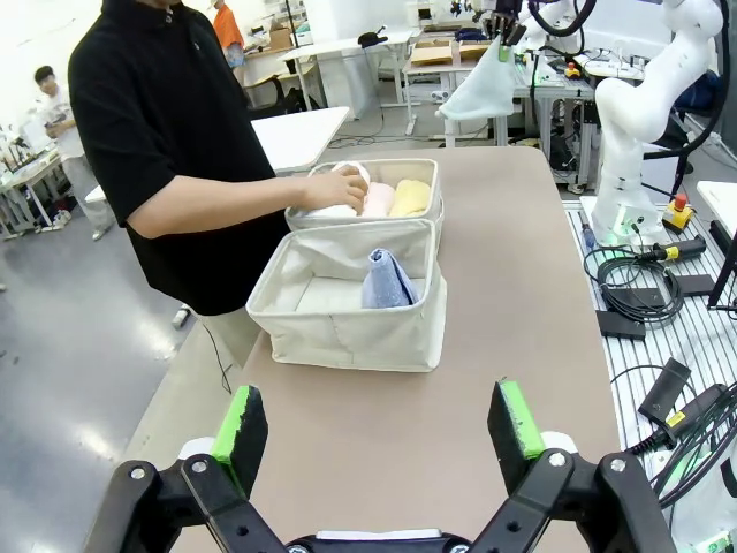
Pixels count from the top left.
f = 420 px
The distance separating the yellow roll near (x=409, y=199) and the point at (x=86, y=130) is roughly 61.6 centimetres.
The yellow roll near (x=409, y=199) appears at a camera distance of 84.5 centimetres.
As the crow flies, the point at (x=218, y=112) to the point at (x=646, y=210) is 105.6 centimetres.
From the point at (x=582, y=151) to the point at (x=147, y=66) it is 253.7 centimetres.
